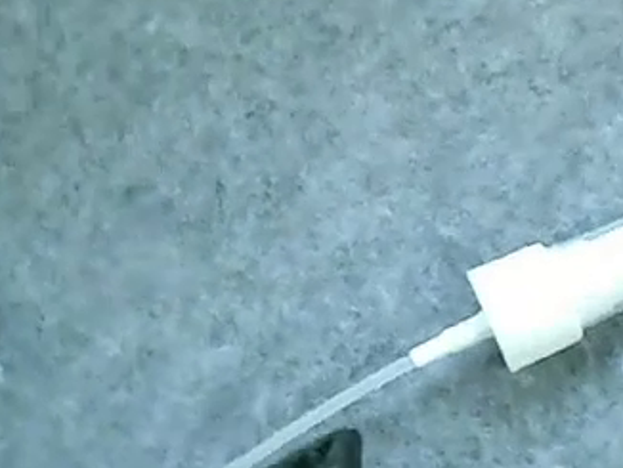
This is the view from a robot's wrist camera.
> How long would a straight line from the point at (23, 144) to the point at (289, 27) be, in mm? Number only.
73
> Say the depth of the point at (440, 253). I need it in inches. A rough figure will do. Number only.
8
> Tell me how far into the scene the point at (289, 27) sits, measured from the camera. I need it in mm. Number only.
214
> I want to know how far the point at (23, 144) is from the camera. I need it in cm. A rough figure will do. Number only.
23
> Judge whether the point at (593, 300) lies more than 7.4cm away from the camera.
yes
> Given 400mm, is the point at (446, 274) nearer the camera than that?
yes
